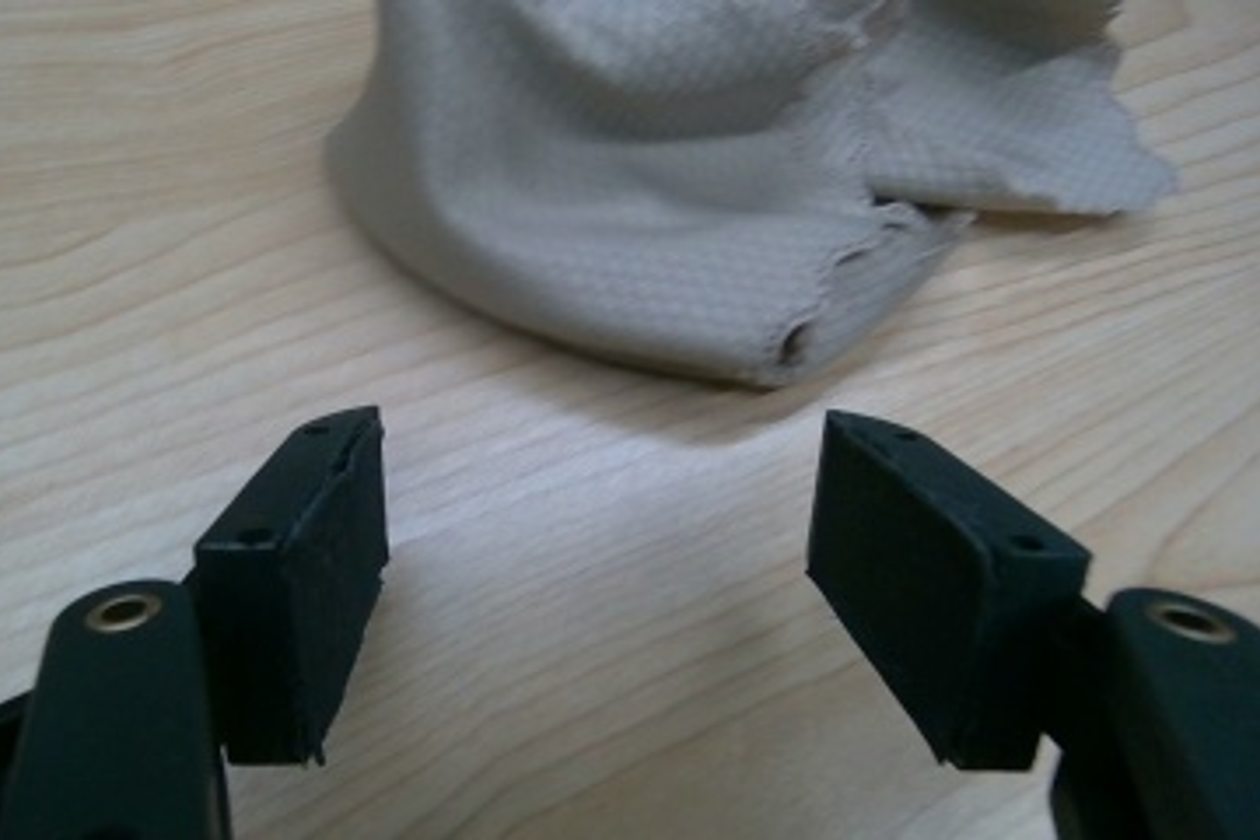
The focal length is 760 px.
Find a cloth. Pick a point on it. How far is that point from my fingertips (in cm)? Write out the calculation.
Where the fingertips would meet: pixel (590, 471), depth ≈ 11.4 cm
Cloth: pixel (712, 194), depth ≈ 14.1 cm
Forward = object depth - fingertip depth = 14.1 - 11.4 = 2.7 cm
Right of the fingertips ≈ 2.5 cm
Down from the fingertips ≈ -5.0 cm
Distance = √(forward² + right² + down²) = √(2.7² + 2.5² + (-5.0)²) = 6.2 cm
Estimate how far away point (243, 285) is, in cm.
13.7
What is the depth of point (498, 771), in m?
0.10
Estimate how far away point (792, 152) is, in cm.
14.7
